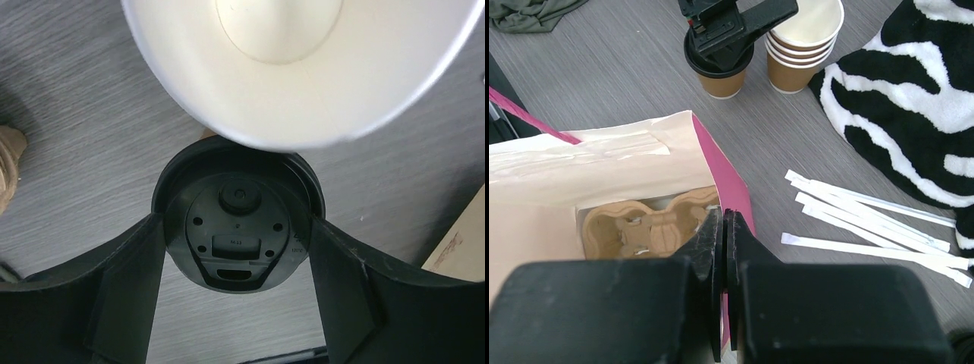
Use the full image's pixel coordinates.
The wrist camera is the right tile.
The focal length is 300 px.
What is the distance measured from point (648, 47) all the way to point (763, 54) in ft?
0.614

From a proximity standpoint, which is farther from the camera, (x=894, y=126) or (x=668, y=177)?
(x=894, y=126)

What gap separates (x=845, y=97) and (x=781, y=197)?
0.170 m

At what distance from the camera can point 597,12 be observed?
49.6 cm

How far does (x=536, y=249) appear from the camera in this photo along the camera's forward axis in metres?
0.278

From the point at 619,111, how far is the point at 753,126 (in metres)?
0.208

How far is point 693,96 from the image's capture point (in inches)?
18.05

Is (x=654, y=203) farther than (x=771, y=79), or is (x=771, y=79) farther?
(x=771, y=79)

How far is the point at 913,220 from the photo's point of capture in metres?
0.407

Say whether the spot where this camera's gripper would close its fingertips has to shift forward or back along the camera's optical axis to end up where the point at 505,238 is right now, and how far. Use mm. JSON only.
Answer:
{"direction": "forward", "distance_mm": 96}

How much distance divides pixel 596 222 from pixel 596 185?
0.080m

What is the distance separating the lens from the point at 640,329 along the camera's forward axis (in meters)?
0.030

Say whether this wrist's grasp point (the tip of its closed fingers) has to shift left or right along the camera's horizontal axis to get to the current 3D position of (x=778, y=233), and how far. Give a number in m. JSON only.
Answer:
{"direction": "right", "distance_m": 0.067}

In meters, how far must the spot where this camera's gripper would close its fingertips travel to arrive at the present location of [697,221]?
0.222

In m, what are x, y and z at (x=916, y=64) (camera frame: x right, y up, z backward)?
(0.214, 0.136, -0.342)

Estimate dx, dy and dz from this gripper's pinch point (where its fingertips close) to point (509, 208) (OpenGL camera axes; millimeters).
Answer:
(-185, -5, -98)

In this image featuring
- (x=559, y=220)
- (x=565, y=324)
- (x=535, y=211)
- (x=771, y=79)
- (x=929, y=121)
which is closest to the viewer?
(x=565, y=324)

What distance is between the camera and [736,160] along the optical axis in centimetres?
43.5

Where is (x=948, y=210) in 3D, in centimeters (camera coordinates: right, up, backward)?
(29.9, -4.0, -40.7)

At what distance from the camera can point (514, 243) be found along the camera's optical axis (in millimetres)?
255

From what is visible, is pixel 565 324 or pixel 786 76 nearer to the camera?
pixel 565 324

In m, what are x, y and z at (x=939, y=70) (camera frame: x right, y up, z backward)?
(0.228, 0.123, -0.324)

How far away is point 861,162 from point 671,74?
0.320 m

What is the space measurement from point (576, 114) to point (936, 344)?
20.43 inches

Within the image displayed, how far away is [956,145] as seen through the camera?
1.084ft

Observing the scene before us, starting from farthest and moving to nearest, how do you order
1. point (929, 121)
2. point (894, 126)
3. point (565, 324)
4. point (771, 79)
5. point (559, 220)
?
point (771, 79) → point (894, 126) → point (929, 121) → point (559, 220) → point (565, 324)

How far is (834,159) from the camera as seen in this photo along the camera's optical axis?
1.413 feet
